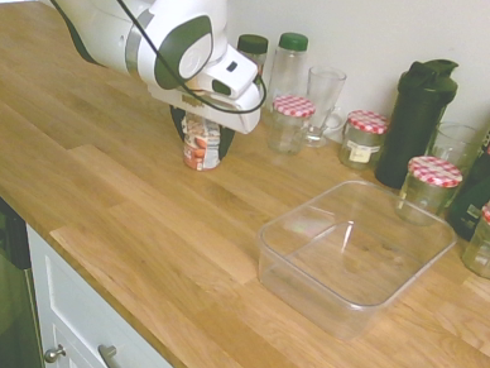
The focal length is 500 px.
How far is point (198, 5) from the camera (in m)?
0.615
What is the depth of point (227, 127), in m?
0.806
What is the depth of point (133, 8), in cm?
61.4
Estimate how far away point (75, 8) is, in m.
0.591
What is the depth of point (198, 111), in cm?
80.7
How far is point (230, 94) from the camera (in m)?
0.716
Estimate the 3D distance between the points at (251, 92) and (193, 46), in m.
0.158
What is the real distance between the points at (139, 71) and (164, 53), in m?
0.047
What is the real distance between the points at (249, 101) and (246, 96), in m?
0.009
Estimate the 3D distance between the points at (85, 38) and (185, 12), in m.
0.135
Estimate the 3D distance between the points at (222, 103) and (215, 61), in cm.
7.5
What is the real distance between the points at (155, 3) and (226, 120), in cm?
22.9
